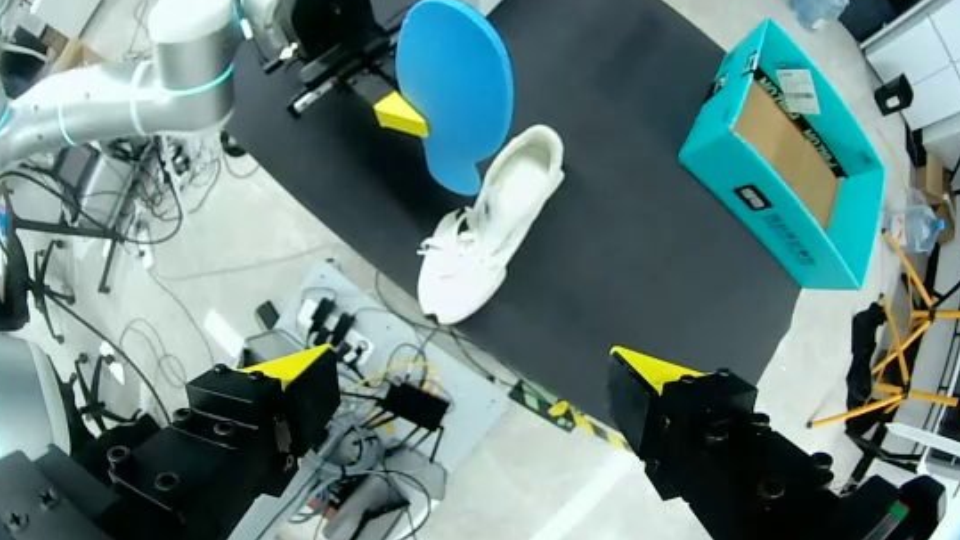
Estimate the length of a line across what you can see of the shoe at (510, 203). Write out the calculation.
Real span ≈ 27.4 cm
Opposite edges: (423, 311), (560, 143)
Apparent span = sqrt((560 - 423)^2 + (311 - 143)^2) = 217 px
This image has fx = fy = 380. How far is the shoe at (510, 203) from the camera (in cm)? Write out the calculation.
Distance from the camera = focal length * real span / apparent span = 380 * 27.4 / 217 = 48.0 cm
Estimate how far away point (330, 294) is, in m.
1.15
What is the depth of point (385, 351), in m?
1.13
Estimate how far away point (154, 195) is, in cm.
129.8
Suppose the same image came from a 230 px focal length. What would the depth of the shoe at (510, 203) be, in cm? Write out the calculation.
Distance from the camera = focal length * real span / apparent span = 230 * 27.4 / 217 = 29.0 cm
